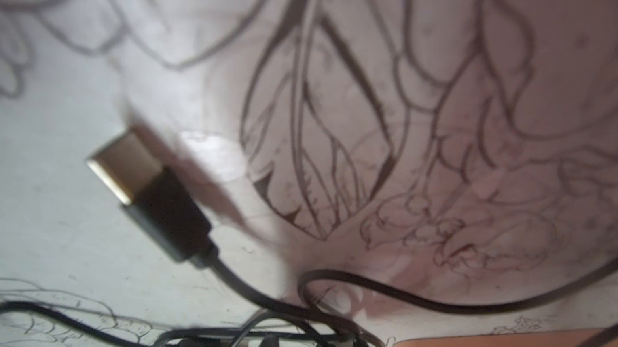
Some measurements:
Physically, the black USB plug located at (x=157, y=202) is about 3.0 cm in length.
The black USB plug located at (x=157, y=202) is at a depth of 5.0 cm.
